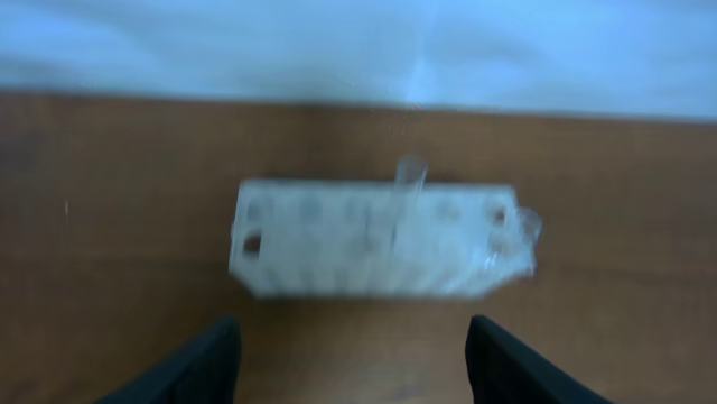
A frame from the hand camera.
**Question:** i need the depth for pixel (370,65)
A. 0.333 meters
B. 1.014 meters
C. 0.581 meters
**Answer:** A

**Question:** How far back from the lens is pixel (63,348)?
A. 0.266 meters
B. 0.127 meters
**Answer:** A

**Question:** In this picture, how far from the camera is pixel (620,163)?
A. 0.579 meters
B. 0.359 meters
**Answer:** B

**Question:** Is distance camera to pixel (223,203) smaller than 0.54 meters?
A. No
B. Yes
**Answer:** B

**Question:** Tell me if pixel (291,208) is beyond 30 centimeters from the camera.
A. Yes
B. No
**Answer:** B

